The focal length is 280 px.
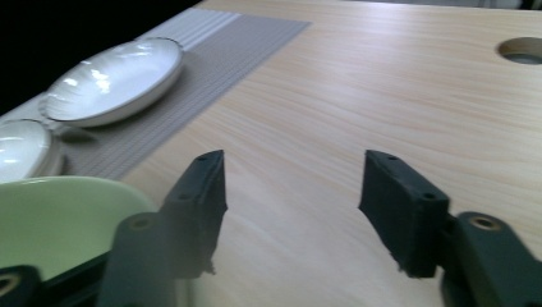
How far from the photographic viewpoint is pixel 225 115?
0.293 meters

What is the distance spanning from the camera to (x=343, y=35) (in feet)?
1.171

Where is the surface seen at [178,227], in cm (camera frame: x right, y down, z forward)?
(-2.3, 1.8, 6.8)

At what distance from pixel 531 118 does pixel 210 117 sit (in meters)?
0.276

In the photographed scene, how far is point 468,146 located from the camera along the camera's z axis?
204mm

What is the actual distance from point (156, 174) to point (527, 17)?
417mm

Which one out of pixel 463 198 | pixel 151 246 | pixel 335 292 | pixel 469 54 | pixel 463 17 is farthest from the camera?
pixel 463 17

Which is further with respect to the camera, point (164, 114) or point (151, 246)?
point (164, 114)

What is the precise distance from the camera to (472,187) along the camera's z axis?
7.16 inches

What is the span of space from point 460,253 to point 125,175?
270mm

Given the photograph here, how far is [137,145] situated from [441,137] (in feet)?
0.931

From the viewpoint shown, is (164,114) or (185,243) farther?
(164,114)

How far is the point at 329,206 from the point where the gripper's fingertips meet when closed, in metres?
0.095

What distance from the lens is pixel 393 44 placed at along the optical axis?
0.318 metres

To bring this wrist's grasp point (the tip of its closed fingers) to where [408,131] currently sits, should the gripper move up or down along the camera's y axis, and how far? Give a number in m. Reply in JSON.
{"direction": "up", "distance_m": 0.024}

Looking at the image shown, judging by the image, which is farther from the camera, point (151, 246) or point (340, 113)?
point (340, 113)

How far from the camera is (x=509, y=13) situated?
309 mm

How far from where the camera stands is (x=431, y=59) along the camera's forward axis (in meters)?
0.284

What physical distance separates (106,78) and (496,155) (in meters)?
0.467

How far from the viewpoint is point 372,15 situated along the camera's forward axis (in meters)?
0.376

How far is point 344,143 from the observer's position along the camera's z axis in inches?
9.10

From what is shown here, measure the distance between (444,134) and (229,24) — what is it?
1.236 ft

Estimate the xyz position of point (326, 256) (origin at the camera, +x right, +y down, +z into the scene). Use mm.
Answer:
(35, 65, 172)

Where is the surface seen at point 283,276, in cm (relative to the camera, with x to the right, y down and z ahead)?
(0.8, 7.6, 17.0)

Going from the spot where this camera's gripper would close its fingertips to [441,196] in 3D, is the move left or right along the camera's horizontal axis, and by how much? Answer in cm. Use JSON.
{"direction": "right", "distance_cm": 3.5}

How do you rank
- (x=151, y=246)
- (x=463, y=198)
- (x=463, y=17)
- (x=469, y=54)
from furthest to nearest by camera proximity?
(x=463, y=17) > (x=469, y=54) > (x=463, y=198) > (x=151, y=246)

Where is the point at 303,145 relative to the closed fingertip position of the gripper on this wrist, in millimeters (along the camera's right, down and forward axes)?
(20, -13, 128)
